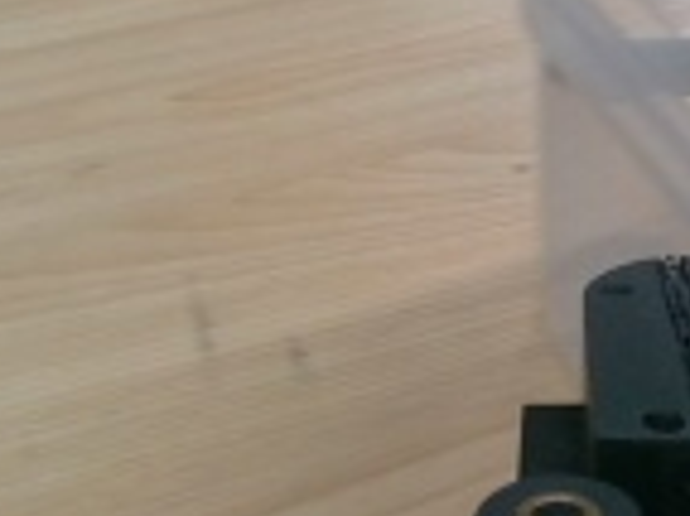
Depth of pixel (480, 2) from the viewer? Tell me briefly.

About 37.8 cm.

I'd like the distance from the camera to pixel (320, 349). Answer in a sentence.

Its depth is about 26.9 cm.

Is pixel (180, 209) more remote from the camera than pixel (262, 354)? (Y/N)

Y

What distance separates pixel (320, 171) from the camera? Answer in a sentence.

It's roughly 31.8 cm from the lens.

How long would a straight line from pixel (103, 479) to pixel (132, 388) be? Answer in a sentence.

It comes to 2.6 cm.

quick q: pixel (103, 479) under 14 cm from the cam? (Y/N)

N

